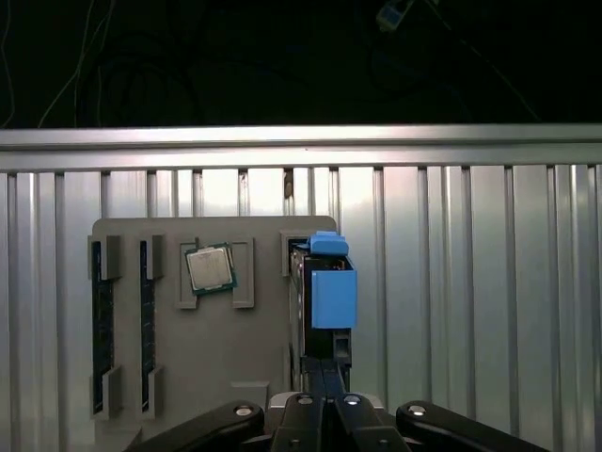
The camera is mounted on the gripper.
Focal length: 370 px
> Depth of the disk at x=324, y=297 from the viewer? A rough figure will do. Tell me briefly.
Roughly 17 centimetres.
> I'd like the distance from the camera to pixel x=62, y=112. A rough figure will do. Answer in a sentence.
It's 111 centimetres away.
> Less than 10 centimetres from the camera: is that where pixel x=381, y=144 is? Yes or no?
No.
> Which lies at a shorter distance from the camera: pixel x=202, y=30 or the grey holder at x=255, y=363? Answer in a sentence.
It's the grey holder at x=255, y=363.
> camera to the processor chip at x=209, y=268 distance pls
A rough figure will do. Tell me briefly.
Roughly 30 centimetres.
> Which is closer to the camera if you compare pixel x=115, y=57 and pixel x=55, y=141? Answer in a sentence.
It looks like pixel x=55, y=141 is nearer.
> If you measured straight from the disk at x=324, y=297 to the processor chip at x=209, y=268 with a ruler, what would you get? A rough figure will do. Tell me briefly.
Estimated: 16 centimetres.
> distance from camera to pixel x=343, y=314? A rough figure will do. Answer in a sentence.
It's about 17 centimetres away.
